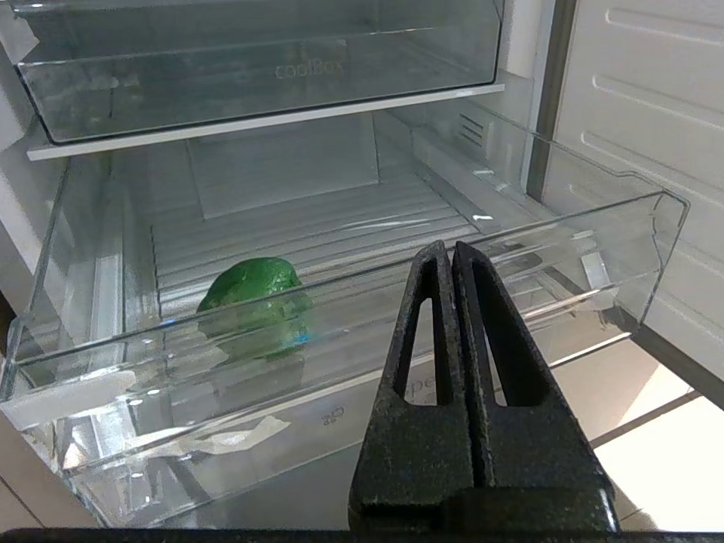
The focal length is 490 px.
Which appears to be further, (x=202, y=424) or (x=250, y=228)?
(x=250, y=228)

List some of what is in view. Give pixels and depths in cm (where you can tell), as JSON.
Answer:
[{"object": "green bumpy vegetable", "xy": [256, 290]}, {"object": "pulled-out fridge drawer", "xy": [603, 225], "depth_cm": 32.9}]

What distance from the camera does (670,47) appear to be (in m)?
0.328

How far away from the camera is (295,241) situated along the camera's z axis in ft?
1.744

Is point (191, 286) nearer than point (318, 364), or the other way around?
point (318, 364)

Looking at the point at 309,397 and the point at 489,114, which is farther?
the point at 489,114

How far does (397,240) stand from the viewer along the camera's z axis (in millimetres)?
530

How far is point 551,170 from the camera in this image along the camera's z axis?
444mm

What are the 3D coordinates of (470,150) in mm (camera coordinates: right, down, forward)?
(125, -139, 550)

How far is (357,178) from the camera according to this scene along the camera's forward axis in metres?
0.599

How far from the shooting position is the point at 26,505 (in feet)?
1.779

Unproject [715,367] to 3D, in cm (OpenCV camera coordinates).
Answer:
(28.1, 7.7, 35.8)

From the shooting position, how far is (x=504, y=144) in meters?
0.498

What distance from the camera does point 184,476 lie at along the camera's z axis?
29.4cm

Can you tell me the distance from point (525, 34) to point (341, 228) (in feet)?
0.876

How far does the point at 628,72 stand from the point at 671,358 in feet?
0.788

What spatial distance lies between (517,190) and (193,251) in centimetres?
34.2

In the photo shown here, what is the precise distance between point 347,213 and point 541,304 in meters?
0.283
